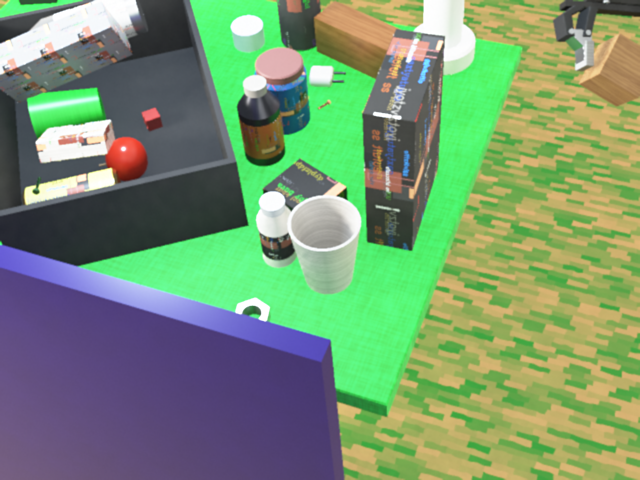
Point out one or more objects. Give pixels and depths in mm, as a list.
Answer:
- cup [325,232]: 1126 mm
- block [615,71]: 772 mm

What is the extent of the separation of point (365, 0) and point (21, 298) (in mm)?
2075

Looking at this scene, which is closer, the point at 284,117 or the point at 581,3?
the point at 581,3

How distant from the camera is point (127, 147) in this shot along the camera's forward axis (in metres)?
1.222

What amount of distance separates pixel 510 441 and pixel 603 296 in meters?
0.407

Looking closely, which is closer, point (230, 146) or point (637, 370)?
point (230, 146)

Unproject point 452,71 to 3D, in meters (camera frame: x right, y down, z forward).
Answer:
(0.197, -0.251, 1.359)

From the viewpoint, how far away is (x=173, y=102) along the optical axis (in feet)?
4.469

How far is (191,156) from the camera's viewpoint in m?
1.287

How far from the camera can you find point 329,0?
2.659 m

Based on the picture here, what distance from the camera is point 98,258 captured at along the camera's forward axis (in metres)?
1.174

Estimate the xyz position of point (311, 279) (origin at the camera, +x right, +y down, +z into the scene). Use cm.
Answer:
(-1.0, 4.8, 110.2)

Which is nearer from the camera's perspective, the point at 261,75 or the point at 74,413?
the point at 74,413

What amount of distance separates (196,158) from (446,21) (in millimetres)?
409

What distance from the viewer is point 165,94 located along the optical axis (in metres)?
1.375

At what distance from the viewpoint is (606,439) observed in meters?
1.725

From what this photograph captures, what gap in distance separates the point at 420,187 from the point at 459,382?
2.636 feet

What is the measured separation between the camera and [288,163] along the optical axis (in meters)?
1.270
